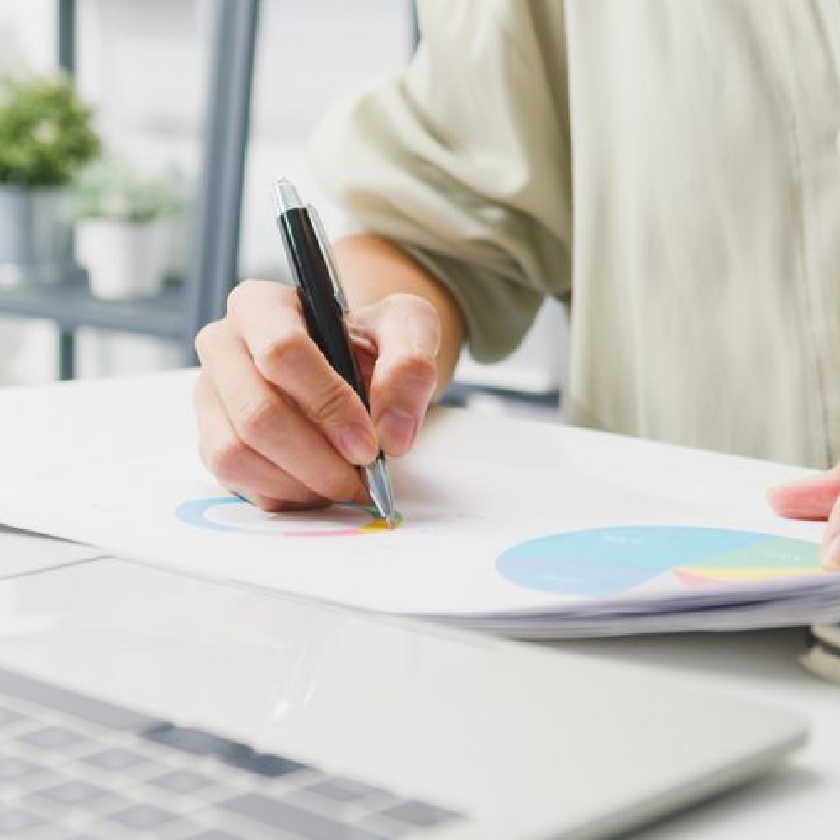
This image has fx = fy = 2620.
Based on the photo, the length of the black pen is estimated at 13 centimeters.
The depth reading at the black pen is 94 centimeters.
